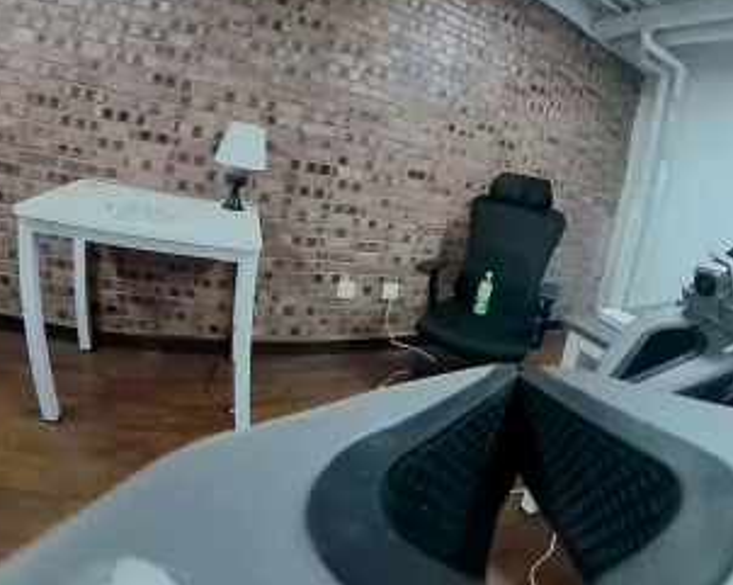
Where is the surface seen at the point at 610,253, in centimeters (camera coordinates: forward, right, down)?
(258.8, 198.7, -24.1)

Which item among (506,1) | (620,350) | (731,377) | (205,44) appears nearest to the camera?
(731,377)

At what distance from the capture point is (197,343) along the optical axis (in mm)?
1891

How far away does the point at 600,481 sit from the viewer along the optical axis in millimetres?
73

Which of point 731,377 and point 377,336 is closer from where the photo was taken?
point 731,377

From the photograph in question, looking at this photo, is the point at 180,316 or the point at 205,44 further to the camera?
the point at 180,316

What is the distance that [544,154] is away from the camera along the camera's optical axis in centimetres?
207.6

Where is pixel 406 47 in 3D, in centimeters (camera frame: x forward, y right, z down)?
(159.8, 12.9, -121.8)

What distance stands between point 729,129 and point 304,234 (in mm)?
2712

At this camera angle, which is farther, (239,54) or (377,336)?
(377,336)

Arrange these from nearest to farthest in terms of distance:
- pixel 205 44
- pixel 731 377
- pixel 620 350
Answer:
pixel 731 377 < pixel 620 350 < pixel 205 44

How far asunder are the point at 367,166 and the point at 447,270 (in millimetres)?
793

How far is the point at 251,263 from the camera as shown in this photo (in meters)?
1.267

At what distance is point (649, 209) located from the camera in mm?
2005

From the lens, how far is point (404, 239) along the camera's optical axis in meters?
2.016

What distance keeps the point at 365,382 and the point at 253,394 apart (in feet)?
1.720

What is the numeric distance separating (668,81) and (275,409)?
10.484ft

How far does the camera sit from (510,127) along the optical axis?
193.0 centimetres

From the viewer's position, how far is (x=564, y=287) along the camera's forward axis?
257.8cm

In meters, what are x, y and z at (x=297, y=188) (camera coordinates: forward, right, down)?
(1.756, -0.340, -0.475)

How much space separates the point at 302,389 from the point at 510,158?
1.718 meters

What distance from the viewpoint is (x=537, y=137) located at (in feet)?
6.582

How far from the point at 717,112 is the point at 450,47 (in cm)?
190.8
